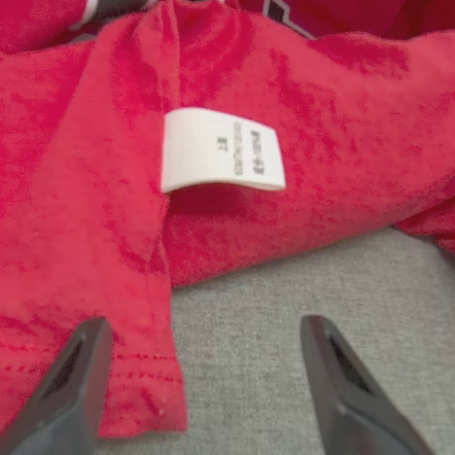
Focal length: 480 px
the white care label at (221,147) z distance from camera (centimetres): 11.9
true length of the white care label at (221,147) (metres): 0.030
